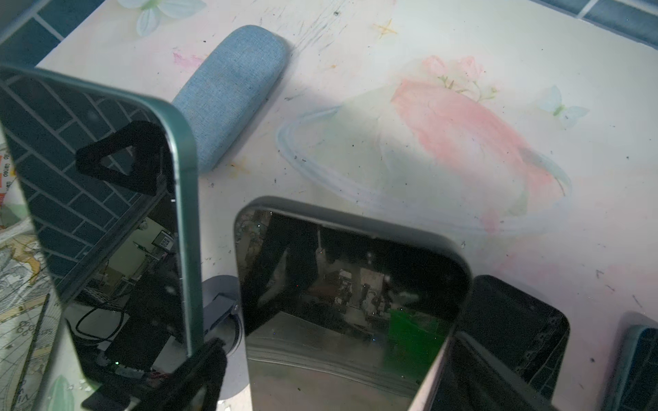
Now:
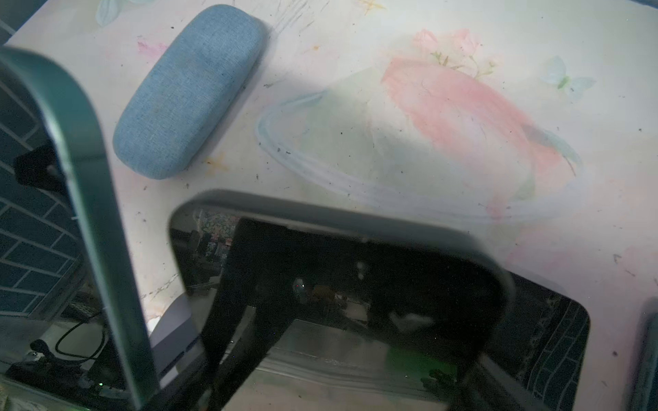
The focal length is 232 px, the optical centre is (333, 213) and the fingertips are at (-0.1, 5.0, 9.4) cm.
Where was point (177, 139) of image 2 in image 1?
[207, 143]
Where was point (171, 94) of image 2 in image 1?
[204, 103]
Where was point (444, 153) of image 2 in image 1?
[445, 169]
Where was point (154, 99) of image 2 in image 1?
[189, 108]
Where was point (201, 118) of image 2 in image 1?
[229, 126]
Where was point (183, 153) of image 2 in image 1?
[212, 156]
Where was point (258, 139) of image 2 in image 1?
[277, 147]
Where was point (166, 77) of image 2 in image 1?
[200, 88]
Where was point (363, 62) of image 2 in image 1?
[375, 82]
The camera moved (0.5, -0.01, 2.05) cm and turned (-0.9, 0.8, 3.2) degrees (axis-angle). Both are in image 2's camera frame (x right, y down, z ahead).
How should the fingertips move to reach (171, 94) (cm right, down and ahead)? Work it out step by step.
Match in image 1: (204, 103)
Lens distortion: small
Corrected for the turn = (204, 103) rotated by (0.9, -0.8, -3.2) degrees = (193, 105)
Parallax in x = 193 − 171 = 22 px
Pixels from centre = 193 − 333 = -140 px
Depth = (focal length × move right − pixels from centre × move ahead) / parallax = (232 × 0.5 − (-140) × 2.05) / 22 = (116 − (-287)) / 22 = 403 / 22 = 18.3 cm
Right of the camera ≈ -12.9 cm
Down from the camera ≈ -8.9 cm
Offset = (right, down, depth) − fingertips = (-12.9, -8.9, 18.3) − (-0.1, 5.0, 9.4) = (-12.8, -13.9, 8.9) cm
Would the fingertips close on that exact spot? no
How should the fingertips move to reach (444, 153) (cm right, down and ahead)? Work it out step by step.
Match in image 1: (445, 169)
Lens distortion: small
Corrected for the turn = (445, 169) rotated by (0.9, -0.8, -3.2) degrees = (439, 159)
Parallax in y = 159 − 153 = 6 px, too small to triangulate
Depth by eye ≈ 19.9 cm
Right of the camera ≈ 9.5 cm
Down from the camera ≈ -4.9 cm
Offset = (right, down, depth) − fingertips = (9.5, -4.9, 19.9) − (-0.1, 5.0, 9.4) = (9.6, -9.9, 10.5) cm
Would the fingertips close on that exact spot? no
